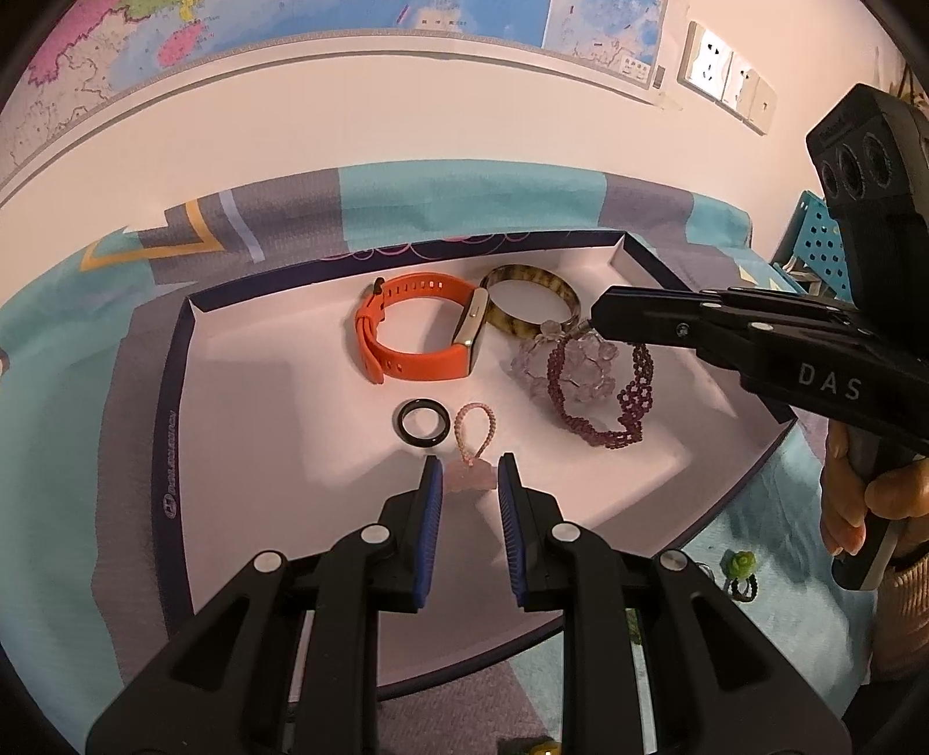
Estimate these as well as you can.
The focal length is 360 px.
In this image, is the orange watch narrower than 140mm? Return a boolean.
true
